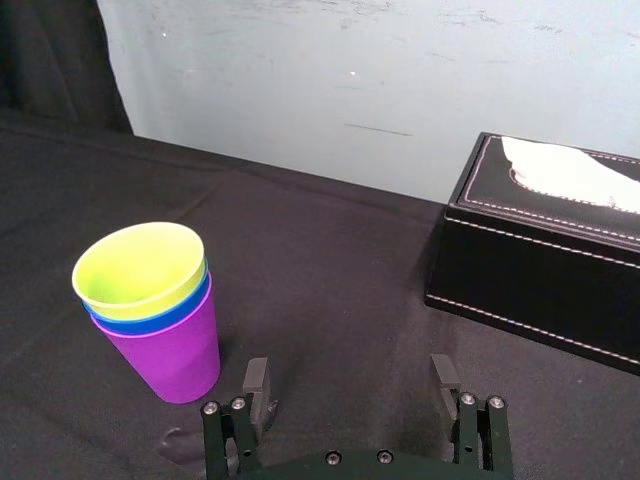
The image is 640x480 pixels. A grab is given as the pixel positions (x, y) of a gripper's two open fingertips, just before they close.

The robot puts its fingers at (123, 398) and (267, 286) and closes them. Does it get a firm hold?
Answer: No

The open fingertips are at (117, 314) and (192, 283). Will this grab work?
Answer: No

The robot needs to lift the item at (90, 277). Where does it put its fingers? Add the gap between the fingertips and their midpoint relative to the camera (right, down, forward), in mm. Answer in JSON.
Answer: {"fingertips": [[72, 331], [227, 270]], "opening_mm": 84, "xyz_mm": [-92, 29, 215]}

